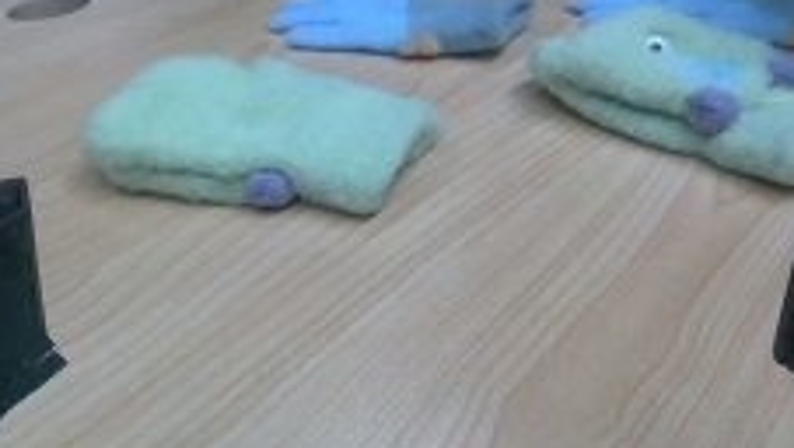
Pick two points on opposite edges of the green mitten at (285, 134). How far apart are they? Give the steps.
Actual size ≈ 11.6 cm
Endpoints: (93, 115), (428, 149)
Apparent size = √((428 − 93)² + (149 − 115)²) = 337 px
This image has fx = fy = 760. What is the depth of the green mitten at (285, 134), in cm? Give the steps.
Depth = focal length × actual size ÷ apparent size = 760 × 11.6 ÷ 337 = 26.2 cm
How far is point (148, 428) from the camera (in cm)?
17.2
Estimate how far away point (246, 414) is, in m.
0.17
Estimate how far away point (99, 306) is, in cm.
21.0
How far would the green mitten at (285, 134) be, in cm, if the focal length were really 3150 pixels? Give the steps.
Depth = focal length × actual size ÷ apparent size = 3150 × 11.6 ÷ 337 = 108.4 cm
